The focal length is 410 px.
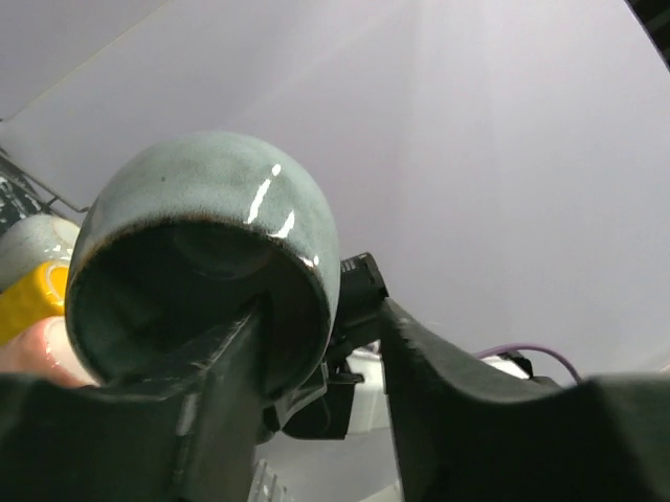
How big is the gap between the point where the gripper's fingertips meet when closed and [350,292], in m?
0.17

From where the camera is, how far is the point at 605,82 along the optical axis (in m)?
0.68

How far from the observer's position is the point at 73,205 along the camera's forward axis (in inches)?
28.05

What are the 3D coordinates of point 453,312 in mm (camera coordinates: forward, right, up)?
(694, 214, -99)

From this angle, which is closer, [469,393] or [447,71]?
[469,393]

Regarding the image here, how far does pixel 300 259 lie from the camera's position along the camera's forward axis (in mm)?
116

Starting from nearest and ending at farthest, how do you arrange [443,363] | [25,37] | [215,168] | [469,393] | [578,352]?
[469,393] → [443,363] → [215,168] → [25,37] → [578,352]

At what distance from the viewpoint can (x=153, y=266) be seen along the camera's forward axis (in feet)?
0.50

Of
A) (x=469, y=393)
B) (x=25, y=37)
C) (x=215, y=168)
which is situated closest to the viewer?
(x=469, y=393)

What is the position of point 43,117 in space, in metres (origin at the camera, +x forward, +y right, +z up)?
(0.717, -0.503, 0.241)

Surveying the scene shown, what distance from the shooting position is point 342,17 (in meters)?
0.69

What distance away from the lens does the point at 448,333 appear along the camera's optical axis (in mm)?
696

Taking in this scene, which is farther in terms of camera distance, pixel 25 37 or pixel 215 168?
pixel 25 37

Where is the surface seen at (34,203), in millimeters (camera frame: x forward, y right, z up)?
(629, -455, 78)

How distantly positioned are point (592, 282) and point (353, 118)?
1.610 ft

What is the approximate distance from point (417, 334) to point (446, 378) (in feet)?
0.10

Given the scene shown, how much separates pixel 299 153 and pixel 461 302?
0.37 m

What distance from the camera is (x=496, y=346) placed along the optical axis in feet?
2.28

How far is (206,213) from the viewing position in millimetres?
110

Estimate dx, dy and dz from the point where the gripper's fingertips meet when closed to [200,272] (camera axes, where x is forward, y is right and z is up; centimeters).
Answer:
(1.9, -5.0, 1.1)

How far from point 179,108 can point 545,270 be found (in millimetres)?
686

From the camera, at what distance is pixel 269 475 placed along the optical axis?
2.346 ft

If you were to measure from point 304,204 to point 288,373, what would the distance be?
61mm

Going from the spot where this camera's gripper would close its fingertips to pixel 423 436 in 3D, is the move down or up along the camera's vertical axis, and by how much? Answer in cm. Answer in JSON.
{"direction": "down", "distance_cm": 1.7}

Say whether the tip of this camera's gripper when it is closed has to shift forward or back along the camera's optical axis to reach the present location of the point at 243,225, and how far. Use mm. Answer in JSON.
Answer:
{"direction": "back", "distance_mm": 39}

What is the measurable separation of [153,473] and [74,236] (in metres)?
0.49

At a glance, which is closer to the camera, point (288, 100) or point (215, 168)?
point (215, 168)
